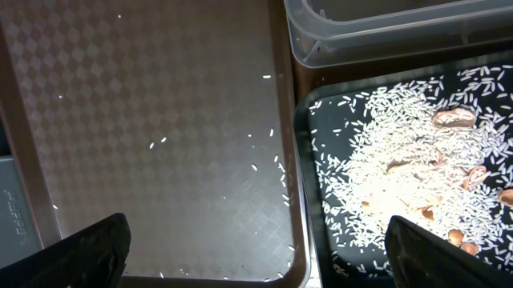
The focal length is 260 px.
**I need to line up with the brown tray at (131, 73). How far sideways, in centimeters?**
Probably 11.6 cm left.

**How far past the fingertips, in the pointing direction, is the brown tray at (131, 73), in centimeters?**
I'd say 17.4 cm.

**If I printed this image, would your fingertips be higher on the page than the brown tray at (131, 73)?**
No.

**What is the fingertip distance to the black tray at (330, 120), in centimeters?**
Approximately 14.4 cm.

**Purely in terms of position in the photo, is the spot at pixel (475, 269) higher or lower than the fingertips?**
In the photo, the spot at pixel (475, 269) appears lower than the fingertips.

